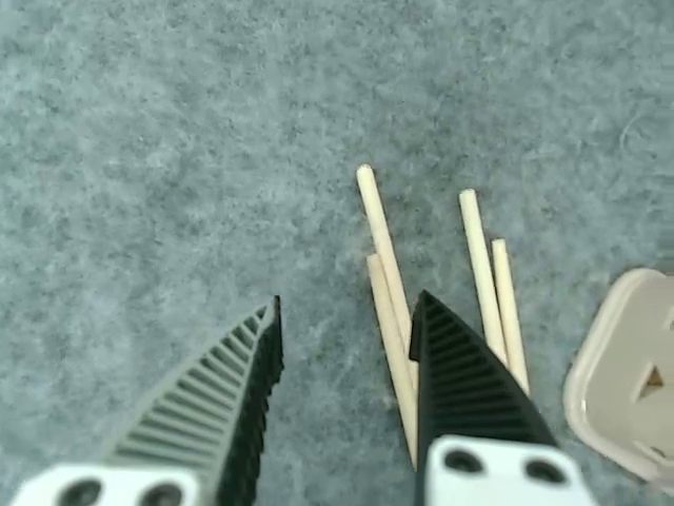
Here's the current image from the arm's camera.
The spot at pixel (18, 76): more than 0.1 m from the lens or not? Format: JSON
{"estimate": true}
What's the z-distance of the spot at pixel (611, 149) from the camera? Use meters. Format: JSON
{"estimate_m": 0.197}
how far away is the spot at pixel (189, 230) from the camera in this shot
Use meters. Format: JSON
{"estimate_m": 0.157}
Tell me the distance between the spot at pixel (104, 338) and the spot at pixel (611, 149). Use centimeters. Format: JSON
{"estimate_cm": 20.3}
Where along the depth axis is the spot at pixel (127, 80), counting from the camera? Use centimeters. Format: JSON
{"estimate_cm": 15.6}
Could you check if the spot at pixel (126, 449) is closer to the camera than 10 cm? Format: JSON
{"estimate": true}
